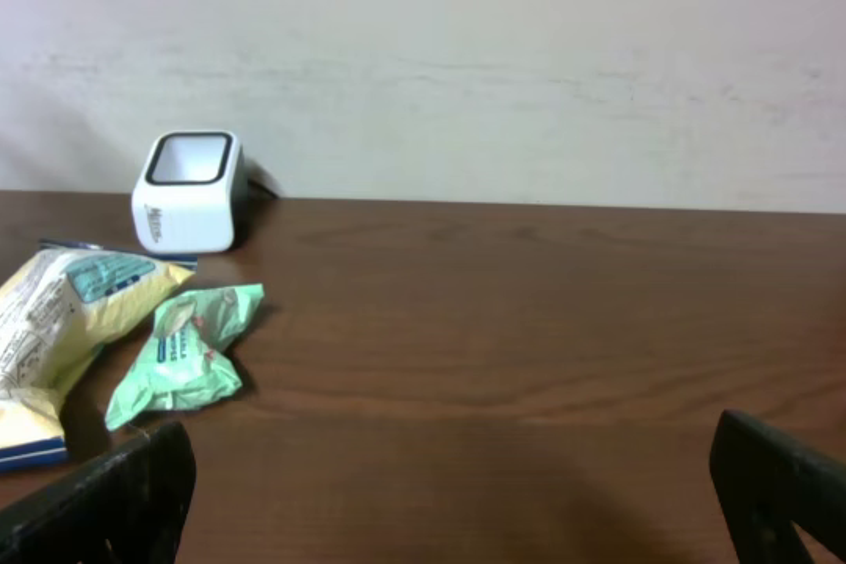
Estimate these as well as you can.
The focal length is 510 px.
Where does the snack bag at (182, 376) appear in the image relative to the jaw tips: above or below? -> In the image, the snack bag at (182, 376) is above the jaw tips.
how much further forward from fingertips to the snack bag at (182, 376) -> Looks like 0.178 metres.
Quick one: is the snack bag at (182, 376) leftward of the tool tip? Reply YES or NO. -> YES
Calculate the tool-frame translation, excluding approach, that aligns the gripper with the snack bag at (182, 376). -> The gripper should go 0.157 metres left and 0.107 metres down.
